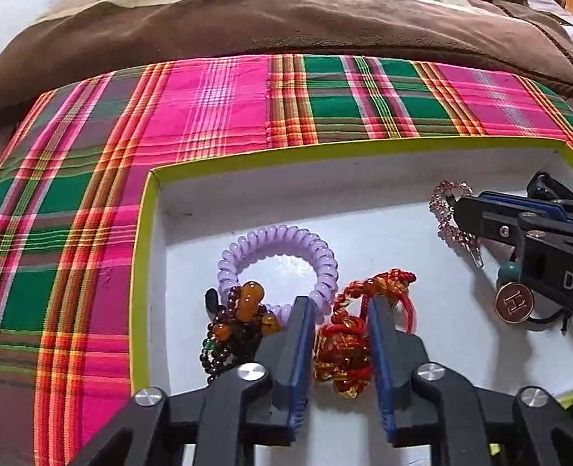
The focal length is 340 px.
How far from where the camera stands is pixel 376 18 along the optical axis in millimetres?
561

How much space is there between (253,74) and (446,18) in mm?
615

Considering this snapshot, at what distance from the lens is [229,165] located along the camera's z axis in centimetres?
16.4

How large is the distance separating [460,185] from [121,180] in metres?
0.211

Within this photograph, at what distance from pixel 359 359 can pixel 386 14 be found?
72.2 cm

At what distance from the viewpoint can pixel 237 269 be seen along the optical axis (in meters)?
0.157

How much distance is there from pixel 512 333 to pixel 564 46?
998mm

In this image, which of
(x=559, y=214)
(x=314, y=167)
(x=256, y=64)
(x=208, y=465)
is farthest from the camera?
(x=256, y=64)

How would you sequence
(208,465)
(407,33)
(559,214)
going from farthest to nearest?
(407,33)
(559,214)
(208,465)

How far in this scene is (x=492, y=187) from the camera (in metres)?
0.189

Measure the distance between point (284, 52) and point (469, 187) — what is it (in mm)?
481

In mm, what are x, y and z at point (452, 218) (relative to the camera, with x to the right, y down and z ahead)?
(92, -7, 174)

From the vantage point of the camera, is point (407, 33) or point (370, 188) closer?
point (370, 188)

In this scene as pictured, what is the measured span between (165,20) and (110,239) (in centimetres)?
54.2

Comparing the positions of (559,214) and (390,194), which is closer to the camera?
(559,214)

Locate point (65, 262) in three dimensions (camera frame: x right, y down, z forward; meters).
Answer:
(-0.126, 0.017, 0.163)

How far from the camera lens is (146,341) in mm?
116

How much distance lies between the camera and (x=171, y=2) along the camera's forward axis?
55.4 cm

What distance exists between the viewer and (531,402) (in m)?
0.054

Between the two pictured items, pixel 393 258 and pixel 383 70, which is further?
pixel 383 70

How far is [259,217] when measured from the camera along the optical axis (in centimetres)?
17.7

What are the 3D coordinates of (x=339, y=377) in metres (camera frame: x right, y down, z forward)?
(0.018, 0.055, 0.119)

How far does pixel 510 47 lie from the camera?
0.560 m
